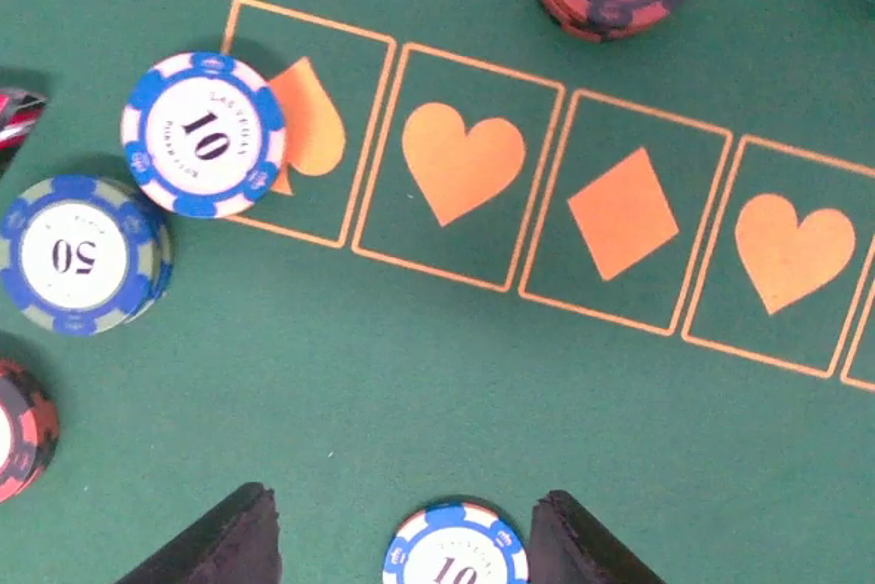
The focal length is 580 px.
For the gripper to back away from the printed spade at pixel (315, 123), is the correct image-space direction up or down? down
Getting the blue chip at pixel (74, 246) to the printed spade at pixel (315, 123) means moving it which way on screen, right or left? right
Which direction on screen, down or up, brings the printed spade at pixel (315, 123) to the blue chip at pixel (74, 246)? down
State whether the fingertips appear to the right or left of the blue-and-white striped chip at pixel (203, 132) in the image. right
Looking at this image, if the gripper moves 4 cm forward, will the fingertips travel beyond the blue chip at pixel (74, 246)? No.
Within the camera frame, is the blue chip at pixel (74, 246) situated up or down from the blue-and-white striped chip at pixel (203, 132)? down
